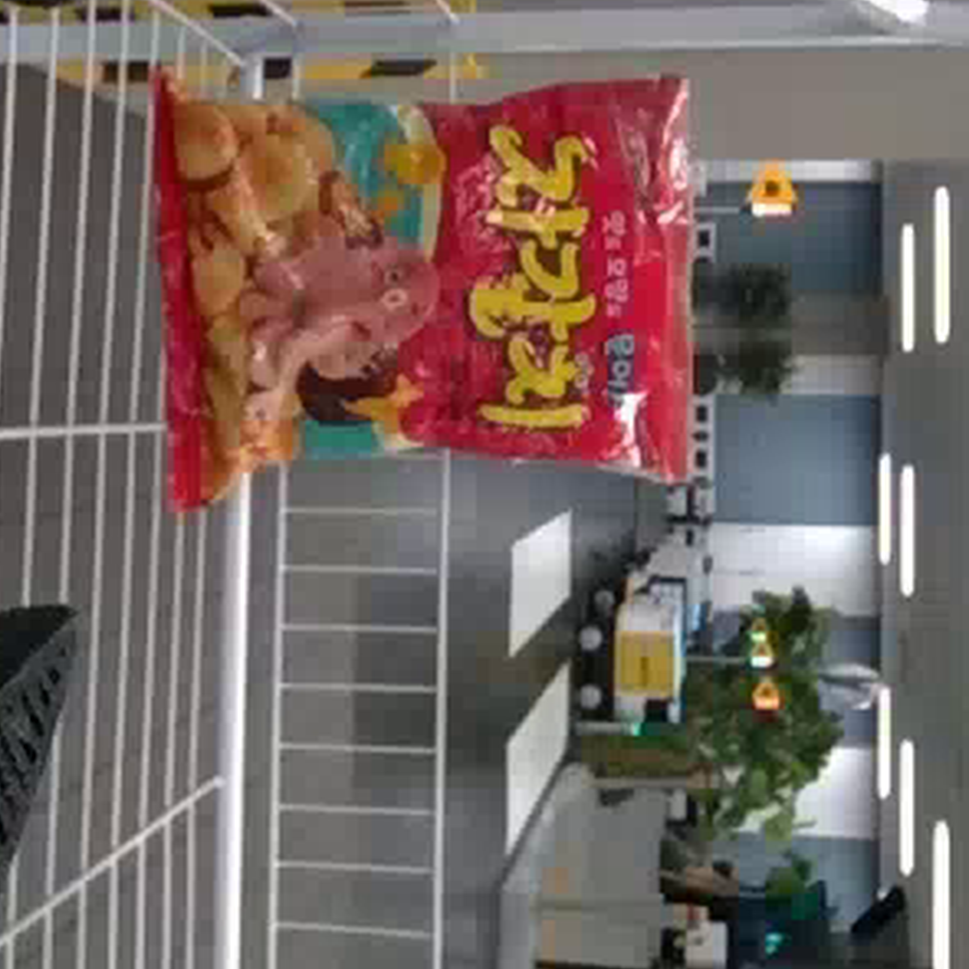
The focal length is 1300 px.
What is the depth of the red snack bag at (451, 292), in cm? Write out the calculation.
Physical span ~ 21.7 cm
Opposite edges: (165, 292), (688, 292)
Span in pixels = 688 - 165 = 523 px
Distance from the camera = focal length * physical span / span in pixels = 1300 * 21.7 / 523 = 53.9 cm
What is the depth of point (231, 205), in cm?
50.9
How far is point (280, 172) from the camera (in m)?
0.513
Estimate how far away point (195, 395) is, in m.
0.525
